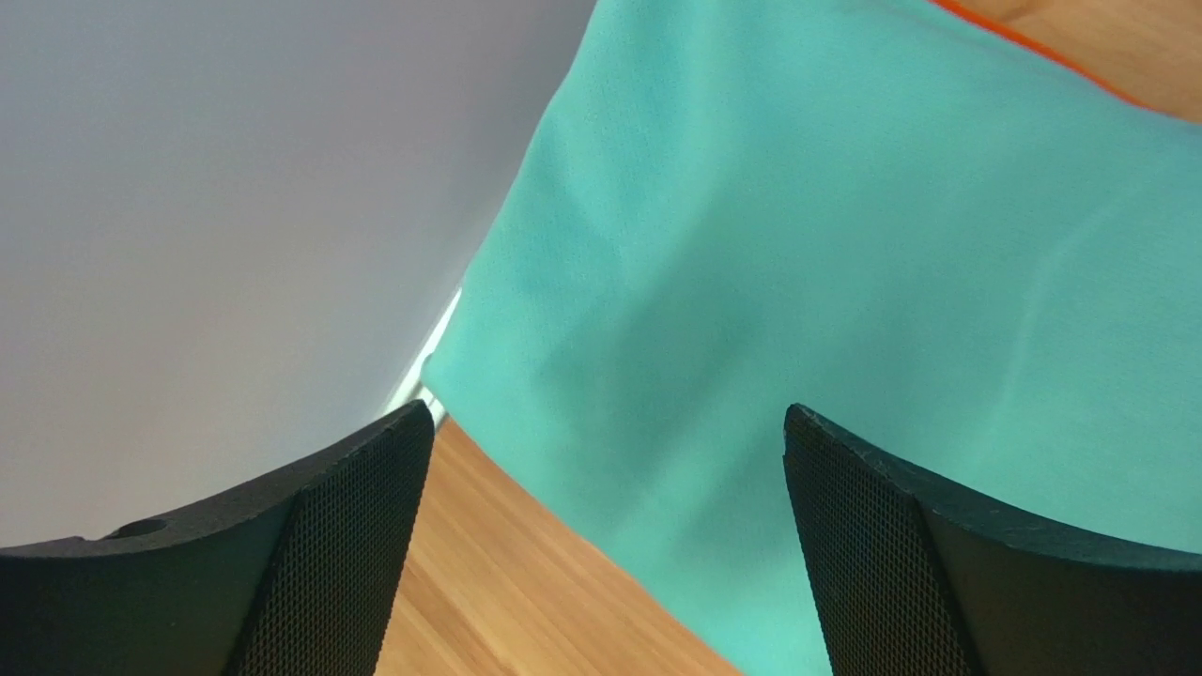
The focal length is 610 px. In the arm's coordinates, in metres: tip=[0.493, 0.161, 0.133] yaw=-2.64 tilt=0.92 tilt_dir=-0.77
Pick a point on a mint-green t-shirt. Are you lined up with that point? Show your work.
Mint-green t-shirt: pixel (847, 283)
Going straight down, the gripper lands at: (690, 393)
Error right in the image: about 0.055 m
Error up in the image: about 0.040 m
Image right, in the arm's axes = (cos(yaw), sin(yaw)) = (cos(-2.64), sin(-2.64)) = (-0.877, -0.481)
Image up, in the arm's axes = (-sin(yaw), cos(yaw)) = (0.481, -0.877)
Move = error right * image right + error up * image up = 0.055 * (-0.877, -0.481) + 0.040 * (0.481, -0.877) = (-0.029, -0.062) m
Goal = tip + move = (0.493, 0.161) + (-0.029, -0.062) = (0.464, 0.099) m
Length of the move = sqrt((-0.029)^2 + (-0.062)^2) = 0.068 m
Lined up (within 0.02 m)? 0.068 >= 0.02, so no
